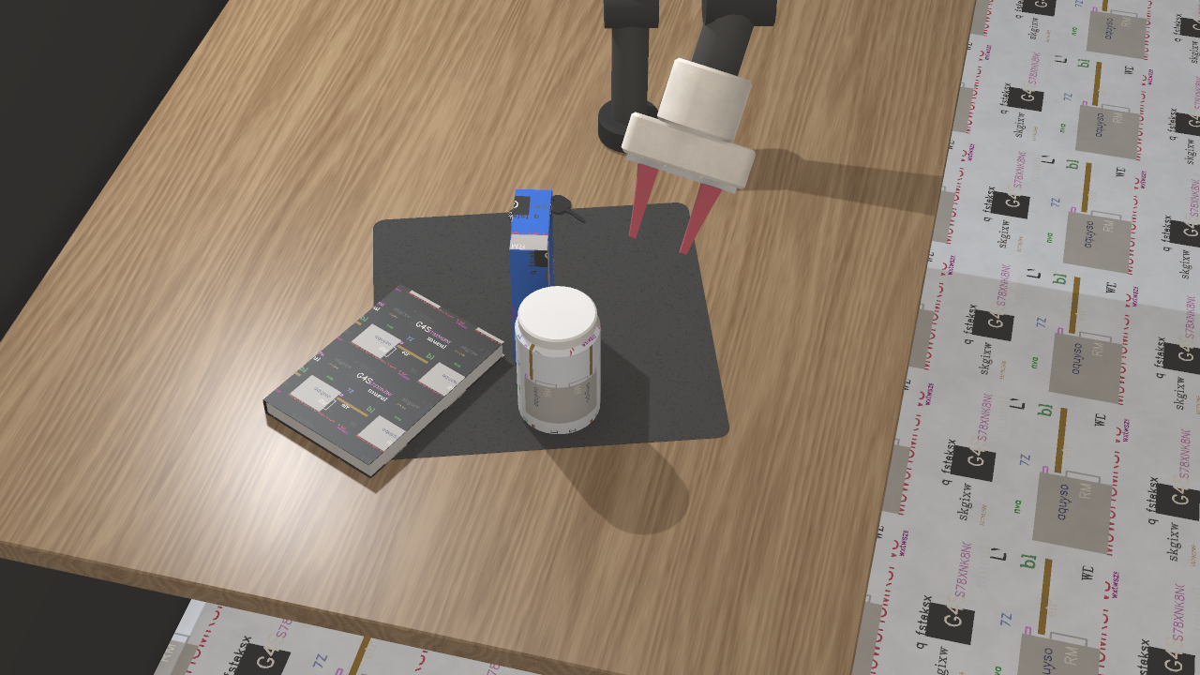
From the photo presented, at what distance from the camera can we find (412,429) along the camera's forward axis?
1.911 metres

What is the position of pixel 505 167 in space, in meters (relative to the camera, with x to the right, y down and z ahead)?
(-0.114, -0.207, 2.224)

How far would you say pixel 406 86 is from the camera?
7.655 ft

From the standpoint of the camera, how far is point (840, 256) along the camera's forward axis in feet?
6.942

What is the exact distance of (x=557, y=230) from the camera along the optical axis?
2.145 m

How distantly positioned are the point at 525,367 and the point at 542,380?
2.2cm

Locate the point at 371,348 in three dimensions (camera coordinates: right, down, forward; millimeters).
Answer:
(-247, 12, 1980)

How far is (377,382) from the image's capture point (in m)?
1.944

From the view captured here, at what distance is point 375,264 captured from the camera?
2103mm

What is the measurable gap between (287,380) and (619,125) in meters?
0.544

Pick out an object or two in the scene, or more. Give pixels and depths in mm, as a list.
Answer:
- book (384,380): 1947 mm

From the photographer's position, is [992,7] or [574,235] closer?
[574,235]

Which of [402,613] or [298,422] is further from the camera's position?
[298,422]

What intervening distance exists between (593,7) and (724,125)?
34.22 inches

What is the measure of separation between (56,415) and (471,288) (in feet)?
1.546

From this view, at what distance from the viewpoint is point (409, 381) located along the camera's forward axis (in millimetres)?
1946

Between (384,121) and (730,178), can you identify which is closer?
(730,178)

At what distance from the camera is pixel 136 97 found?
2276mm
